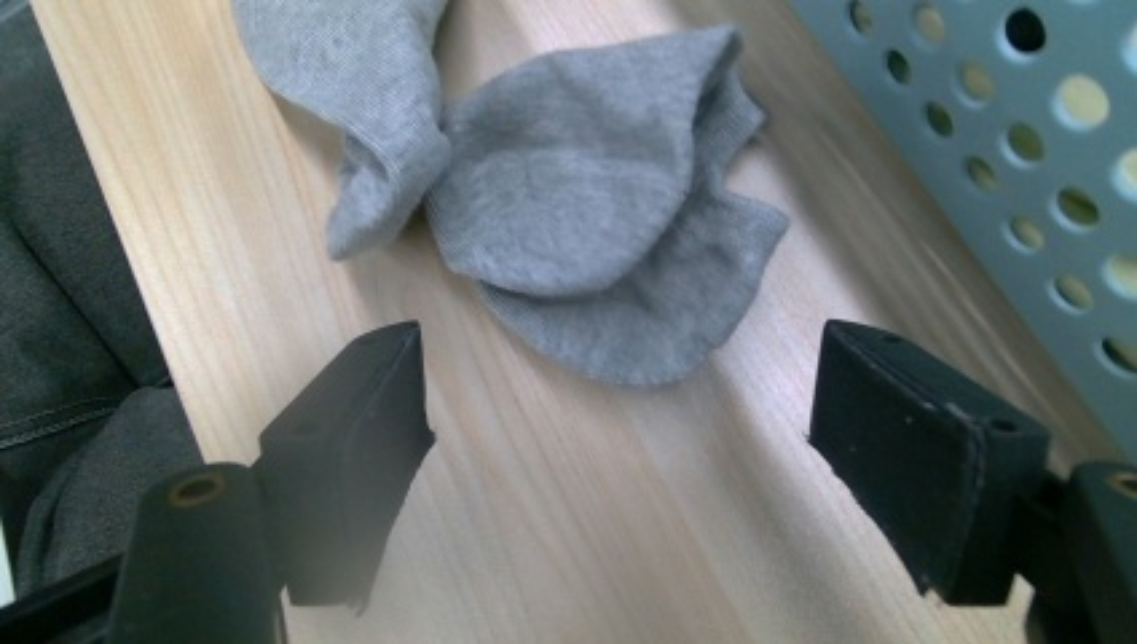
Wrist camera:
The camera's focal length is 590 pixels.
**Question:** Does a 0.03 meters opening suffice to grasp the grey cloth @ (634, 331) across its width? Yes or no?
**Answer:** No.

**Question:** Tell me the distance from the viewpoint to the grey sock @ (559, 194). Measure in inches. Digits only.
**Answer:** 5.7

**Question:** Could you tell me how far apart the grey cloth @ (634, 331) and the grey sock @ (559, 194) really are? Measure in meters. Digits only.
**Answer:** 0.039

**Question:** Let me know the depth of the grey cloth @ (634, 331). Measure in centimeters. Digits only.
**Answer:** 13.9

